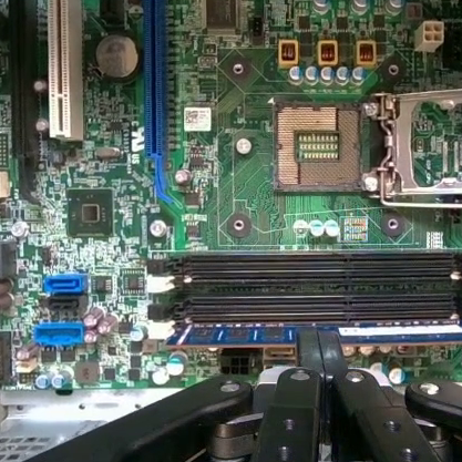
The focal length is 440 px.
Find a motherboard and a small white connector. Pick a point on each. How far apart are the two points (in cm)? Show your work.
Motherboard: at (195, 102), depth ≈ 21.2 cm
Small white connector: at (430, 33), depth ≈ 20.1 cm
Offset in the image plane ≈ 11.4 cm
Depth offset = 21.2 − 20.1 = 1.1 cm
Straight-line distance = √(offset in the image plane² + depth offset²) = √(11.4² + 1.1²) = 11.5 cm
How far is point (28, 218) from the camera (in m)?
0.212
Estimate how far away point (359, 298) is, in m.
0.211
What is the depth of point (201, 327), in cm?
20.2
